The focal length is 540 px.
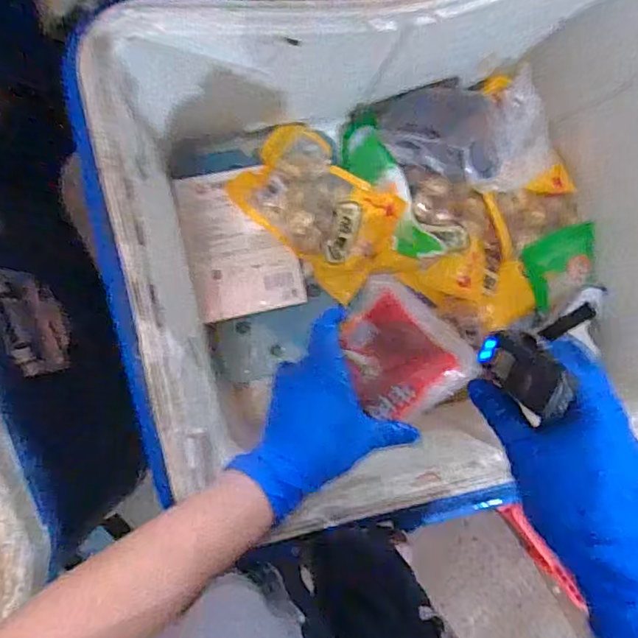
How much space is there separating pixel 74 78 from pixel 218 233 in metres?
0.284

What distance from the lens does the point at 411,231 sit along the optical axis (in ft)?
2.401

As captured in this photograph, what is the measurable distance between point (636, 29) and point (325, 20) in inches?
13.67

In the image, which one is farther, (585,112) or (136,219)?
(585,112)

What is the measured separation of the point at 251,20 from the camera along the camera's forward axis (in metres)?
0.506

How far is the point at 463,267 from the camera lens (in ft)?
2.413

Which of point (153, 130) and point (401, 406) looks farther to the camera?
point (153, 130)

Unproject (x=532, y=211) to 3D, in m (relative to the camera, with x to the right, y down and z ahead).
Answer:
(0.291, -0.147, 0.733)

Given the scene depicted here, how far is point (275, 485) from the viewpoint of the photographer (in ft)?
1.335

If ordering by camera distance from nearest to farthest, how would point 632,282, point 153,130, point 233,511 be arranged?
point 233,511 < point 153,130 < point 632,282

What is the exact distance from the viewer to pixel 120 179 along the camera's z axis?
473 millimetres

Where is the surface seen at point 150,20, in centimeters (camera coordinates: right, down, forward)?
(-15.1, -26.8, 48.4)

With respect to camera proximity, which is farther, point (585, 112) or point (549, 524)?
point (585, 112)

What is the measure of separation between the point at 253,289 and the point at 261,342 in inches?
3.07

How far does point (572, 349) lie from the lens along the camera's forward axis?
1.150 ft

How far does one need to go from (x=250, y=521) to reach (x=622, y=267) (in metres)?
0.591

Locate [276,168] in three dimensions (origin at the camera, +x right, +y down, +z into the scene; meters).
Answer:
(-0.057, -0.202, 0.720)

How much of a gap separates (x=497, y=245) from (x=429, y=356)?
0.317 meters

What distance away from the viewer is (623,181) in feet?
2.196

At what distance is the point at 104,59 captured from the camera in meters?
0.480

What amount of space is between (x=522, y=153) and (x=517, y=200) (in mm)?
60

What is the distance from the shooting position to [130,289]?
456 mm

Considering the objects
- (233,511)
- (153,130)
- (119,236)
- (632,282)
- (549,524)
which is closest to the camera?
(549,524)
